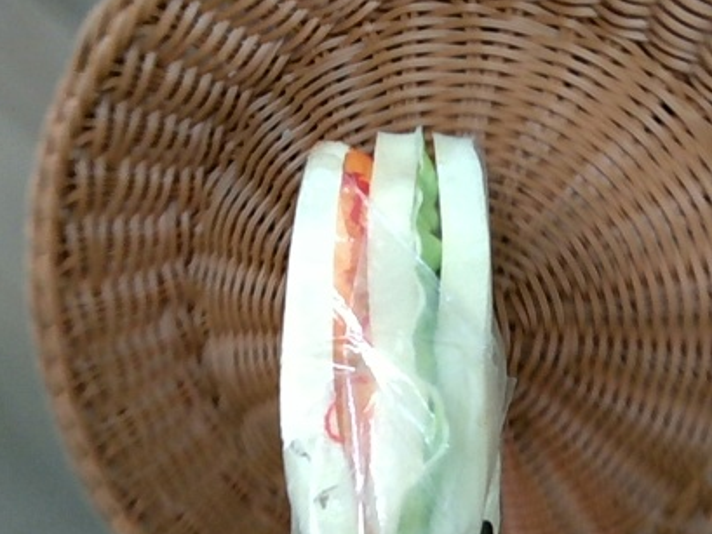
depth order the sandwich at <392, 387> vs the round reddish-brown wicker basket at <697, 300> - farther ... the round reddish-brown wicker basket
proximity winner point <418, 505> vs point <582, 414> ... point <418, 505>
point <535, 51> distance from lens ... 222 mm
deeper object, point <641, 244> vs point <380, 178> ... point <641, 244>
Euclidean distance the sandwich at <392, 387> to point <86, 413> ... 158 mm
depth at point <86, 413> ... 260 mm
